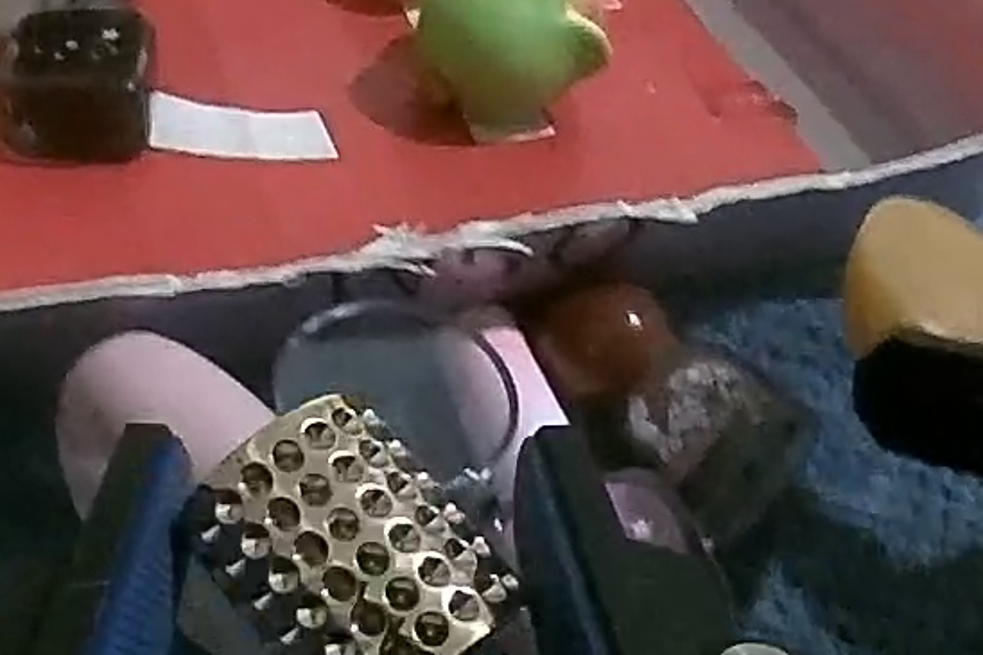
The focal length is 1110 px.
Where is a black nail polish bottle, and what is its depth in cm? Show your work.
Location: (81, 63)
Edge pixels: (4, 51), (153, 51)
Span in the image = 153 - 4 = 149 px
Real span ≈ 3.4 cm
Depth = focal length × real span / span in the image = 1110 × 3.4 / 149 = 25.3 cm
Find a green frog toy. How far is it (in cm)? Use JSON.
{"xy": [499, 31], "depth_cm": 25.4}
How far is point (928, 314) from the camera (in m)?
0.148
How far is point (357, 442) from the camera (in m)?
0.113
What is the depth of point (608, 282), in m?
0.209
